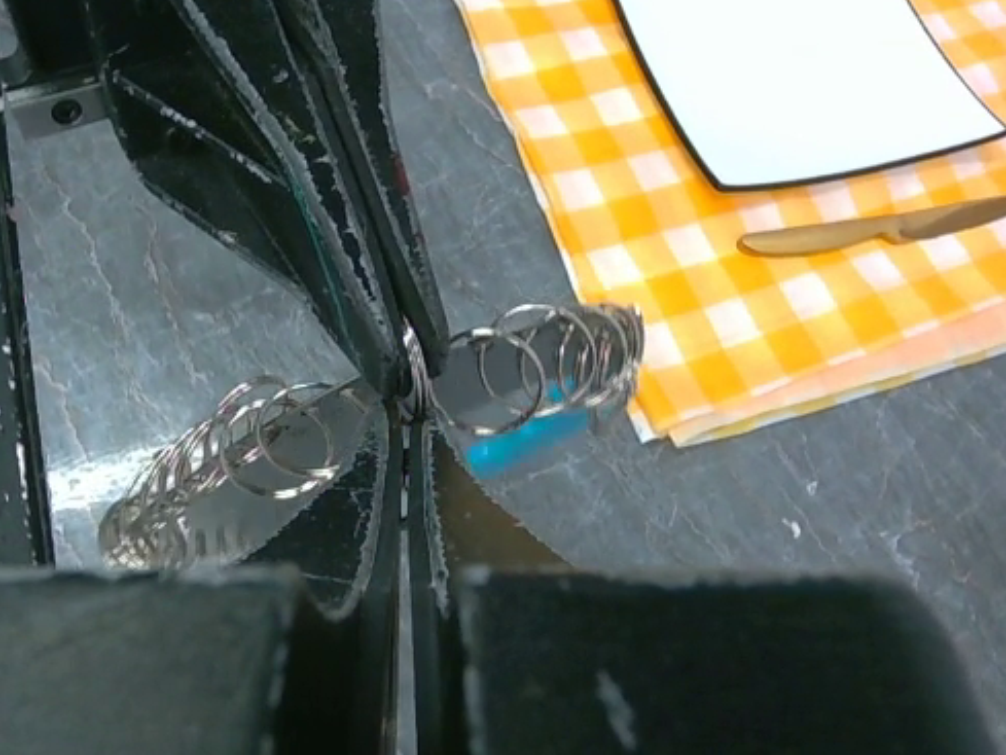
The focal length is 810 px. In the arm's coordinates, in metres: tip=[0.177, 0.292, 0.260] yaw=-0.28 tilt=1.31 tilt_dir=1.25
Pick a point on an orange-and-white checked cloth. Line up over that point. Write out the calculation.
Orange-and-white checked cloth: at (525, 68)
Where the gripper would land: (342, 589)
Offset right in the picture: about 0.103 m
Offset up in the picture: about 0.305 m
Picture right, in the arm's axes = (cos(yaw), sin(yaw)) = (cos(-0.28), sin(-0.28)) = (0.961, -0.276)
Picture up, in the arm's axes = (-sin(yaw), cos(yaw)) = (0.276, 0.961)
Move = offset right * picture right + offset up * picture up = 0.103 * (0.961, -0.276) + 0.305 * (0.276, 0.961) = (0.183, 0.265) m
New position = tip + move = (0.177, 0.292) + (0.183, 0.265) = (0.360, 0.557) m
Length of the move = sqrt(0.183^2 + 0.265^2) = 0.322 m
Lined up before moving (within 0.02 m)? 0.322 >= 0.02, so no
